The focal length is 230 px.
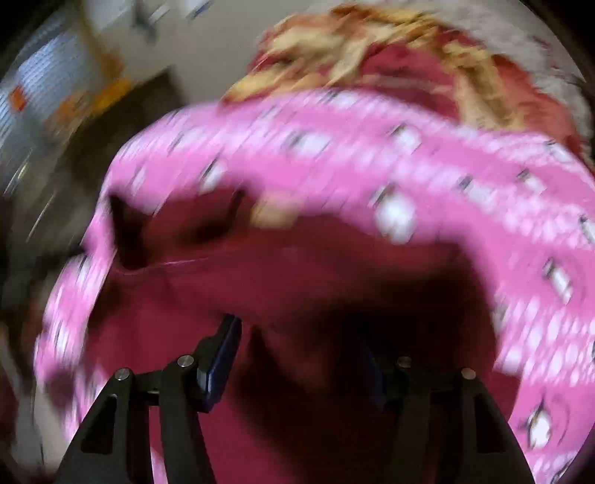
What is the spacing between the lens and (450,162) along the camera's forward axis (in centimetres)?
19.8

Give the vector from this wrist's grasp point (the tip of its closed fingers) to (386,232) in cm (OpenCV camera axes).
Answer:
(6.6, -5.4, 2.5)

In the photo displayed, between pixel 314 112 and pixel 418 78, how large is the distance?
0.354 m

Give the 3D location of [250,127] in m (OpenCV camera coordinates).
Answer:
(-0.057, -0.171, 0.266)

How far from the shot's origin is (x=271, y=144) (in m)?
0.232

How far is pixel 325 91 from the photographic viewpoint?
303 mm

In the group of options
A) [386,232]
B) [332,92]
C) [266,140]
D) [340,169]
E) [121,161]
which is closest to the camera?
[386,232]

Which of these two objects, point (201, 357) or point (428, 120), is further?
point (428, 120)

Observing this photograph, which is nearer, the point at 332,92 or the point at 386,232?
the point at 386,232

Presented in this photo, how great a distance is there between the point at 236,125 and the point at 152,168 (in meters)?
0.144

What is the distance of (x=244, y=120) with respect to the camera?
0.934 ft

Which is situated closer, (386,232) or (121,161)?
(386,232)

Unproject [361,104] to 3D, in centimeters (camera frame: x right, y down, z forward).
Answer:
(10.1, -22.6, 27.4)

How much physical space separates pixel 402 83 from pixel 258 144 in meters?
0.440

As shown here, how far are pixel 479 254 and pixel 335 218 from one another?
119 millimetres

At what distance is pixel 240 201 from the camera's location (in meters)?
0.195

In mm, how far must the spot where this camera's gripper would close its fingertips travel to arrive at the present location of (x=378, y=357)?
59

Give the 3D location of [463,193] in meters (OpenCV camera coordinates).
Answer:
(0.164, -0.061, 0.169)

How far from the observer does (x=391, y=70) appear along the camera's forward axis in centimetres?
37.7

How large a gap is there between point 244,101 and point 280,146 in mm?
205

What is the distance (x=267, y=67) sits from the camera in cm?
39.1

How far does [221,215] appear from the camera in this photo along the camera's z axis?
0.200 meters

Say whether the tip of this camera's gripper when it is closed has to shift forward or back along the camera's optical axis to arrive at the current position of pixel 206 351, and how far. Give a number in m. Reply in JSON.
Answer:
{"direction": "back", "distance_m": 0.046}

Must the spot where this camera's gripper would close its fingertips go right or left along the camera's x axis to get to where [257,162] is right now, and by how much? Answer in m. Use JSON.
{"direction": "left", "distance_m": 0.038}

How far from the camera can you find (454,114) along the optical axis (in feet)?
1.156

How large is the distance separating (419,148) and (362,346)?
9.26 inches

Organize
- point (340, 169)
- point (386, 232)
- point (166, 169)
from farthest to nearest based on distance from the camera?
point (166, 169), point (340, 169), point (386, 232)
